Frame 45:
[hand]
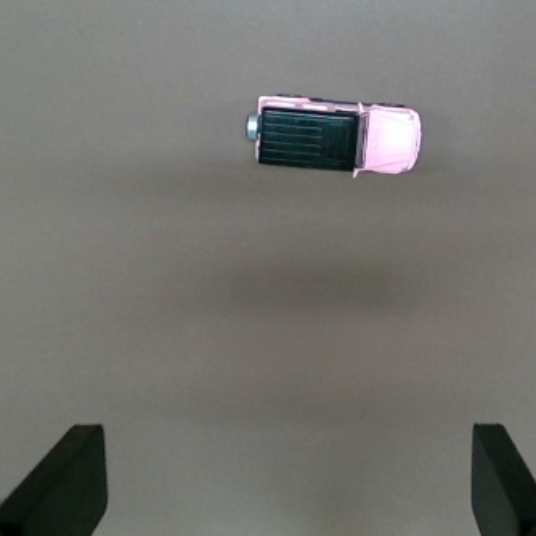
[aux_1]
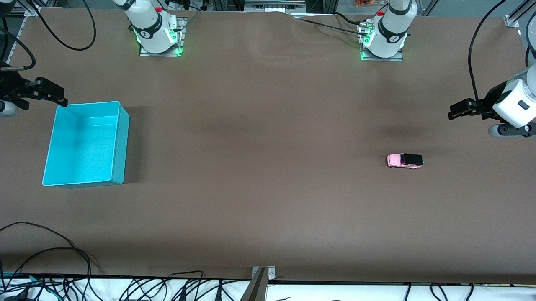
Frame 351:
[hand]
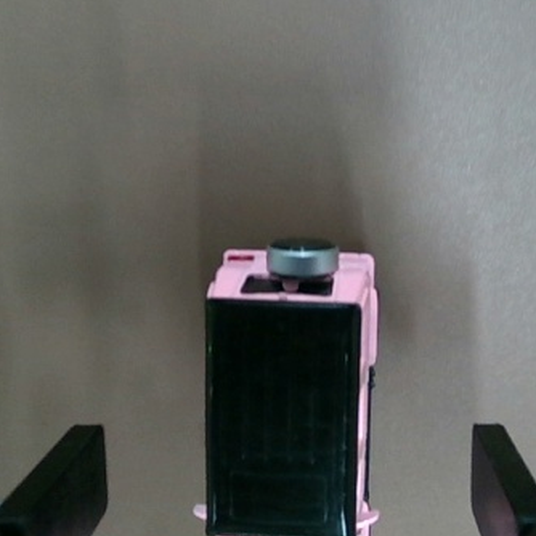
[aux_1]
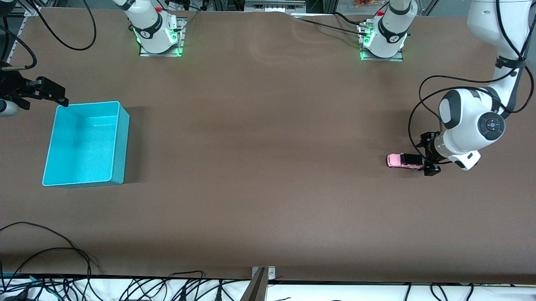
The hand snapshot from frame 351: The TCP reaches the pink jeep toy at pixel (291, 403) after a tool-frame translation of 0.0 centimetres right, 0.7 centimetres up and 0.4 centimetres forward.
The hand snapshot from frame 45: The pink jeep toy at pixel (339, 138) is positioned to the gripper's right.
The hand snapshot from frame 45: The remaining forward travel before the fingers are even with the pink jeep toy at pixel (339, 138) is 29.3 centimetres.
